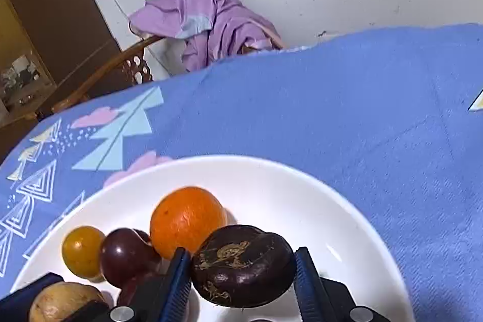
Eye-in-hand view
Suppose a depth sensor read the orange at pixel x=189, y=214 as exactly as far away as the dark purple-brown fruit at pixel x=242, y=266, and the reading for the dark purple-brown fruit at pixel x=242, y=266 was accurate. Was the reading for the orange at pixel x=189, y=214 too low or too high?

too low

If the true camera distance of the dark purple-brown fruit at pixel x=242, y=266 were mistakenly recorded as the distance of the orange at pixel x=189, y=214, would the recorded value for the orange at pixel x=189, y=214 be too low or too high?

too low

